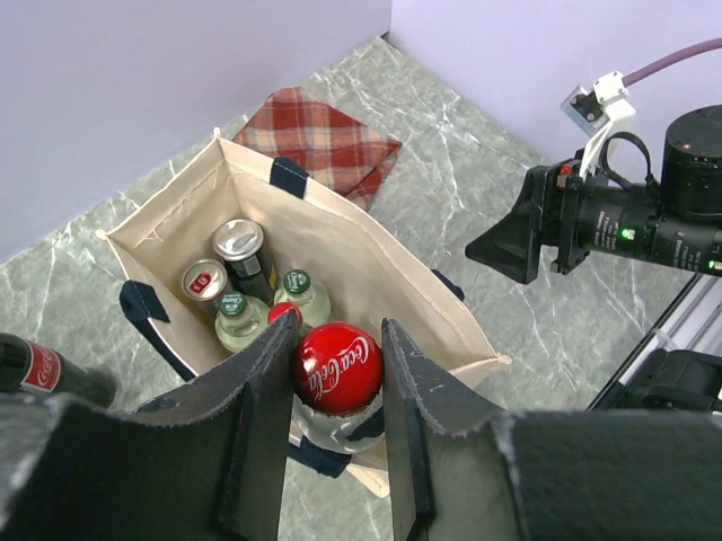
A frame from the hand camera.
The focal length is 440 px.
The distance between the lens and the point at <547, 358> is 23.7 inches.
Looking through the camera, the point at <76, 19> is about 19.4 inches away.
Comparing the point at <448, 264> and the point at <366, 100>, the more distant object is the point at <366, 100>.
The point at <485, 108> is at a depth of 32.1 inches.
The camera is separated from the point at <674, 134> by 11.3 inches.
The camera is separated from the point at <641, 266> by 26.4 inches.
